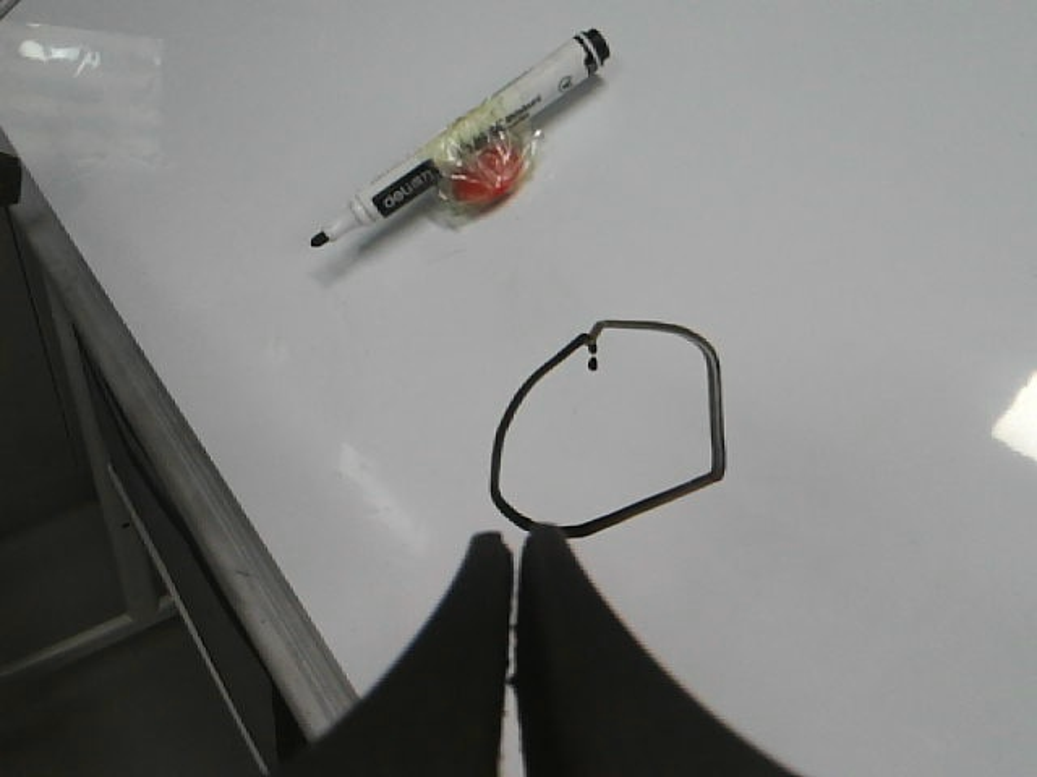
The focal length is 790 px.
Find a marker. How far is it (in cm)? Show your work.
Pixel: (580, 55)
Edges: (314, 246), (603, 41)
Size in pixels = √((603 - 314)² + (246 - 41)²) = 354 px
Actual size ≈ 14.1 cm
Depth = focal length · actual size / size in pixels = 790 · 14.1 / 354 = 31.5 cm
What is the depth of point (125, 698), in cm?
104.1
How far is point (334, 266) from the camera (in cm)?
34.2
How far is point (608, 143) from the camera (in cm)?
31.6
